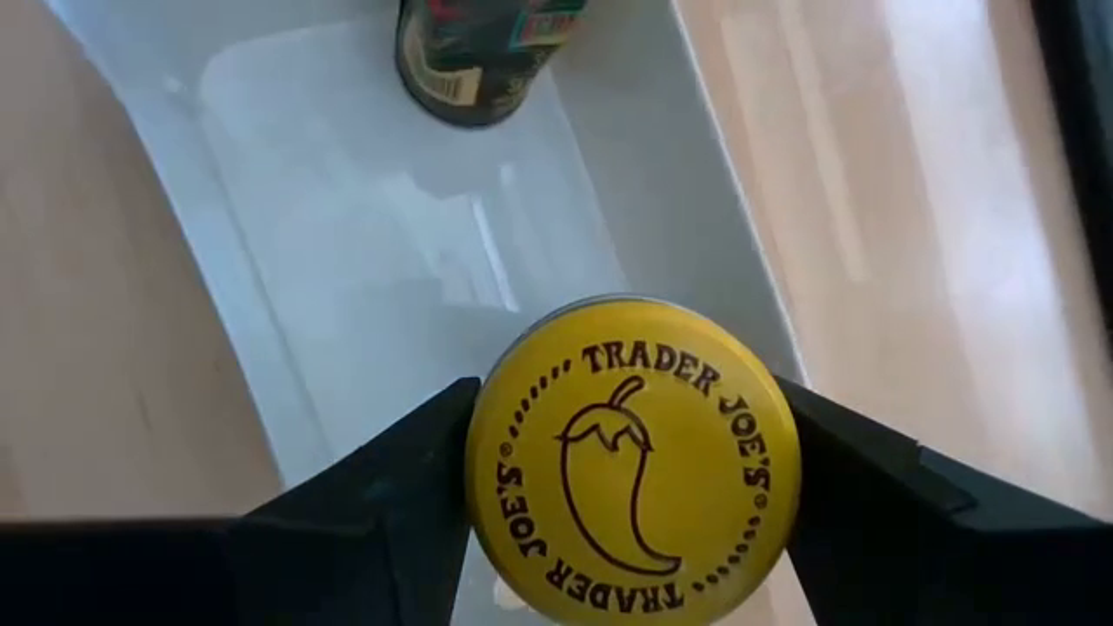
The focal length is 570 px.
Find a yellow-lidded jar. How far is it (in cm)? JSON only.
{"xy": [630, 456], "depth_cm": 7.6}
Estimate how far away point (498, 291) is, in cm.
21.0
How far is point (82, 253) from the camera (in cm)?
17.7
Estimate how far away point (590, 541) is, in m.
0.08
